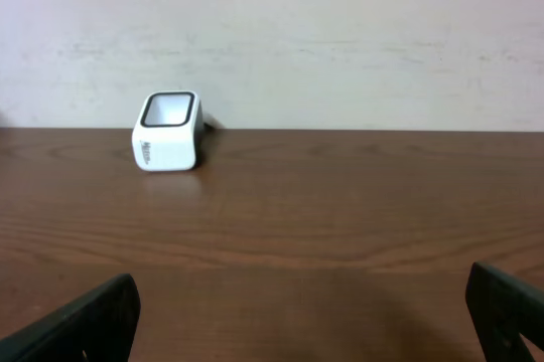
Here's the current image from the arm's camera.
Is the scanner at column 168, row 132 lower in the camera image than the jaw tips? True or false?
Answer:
False.
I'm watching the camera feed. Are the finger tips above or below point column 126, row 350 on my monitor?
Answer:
Above.
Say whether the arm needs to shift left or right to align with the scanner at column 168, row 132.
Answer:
Left!
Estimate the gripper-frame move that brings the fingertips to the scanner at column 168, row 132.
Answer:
Left 17.8 centimetres, then down 5.7 centimetres, then forward 36.6 centimetres.
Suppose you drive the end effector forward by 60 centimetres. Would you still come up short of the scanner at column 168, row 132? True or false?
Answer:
False.
